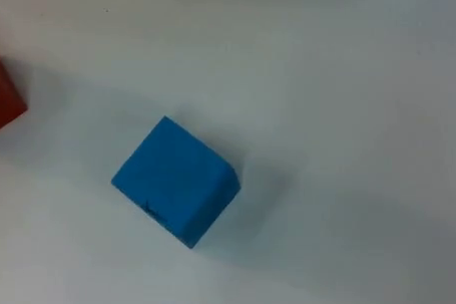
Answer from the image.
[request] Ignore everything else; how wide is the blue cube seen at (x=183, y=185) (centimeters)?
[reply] Close to 6.2cm.
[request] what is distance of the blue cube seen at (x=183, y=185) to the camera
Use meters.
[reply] Maybe 0.330m.
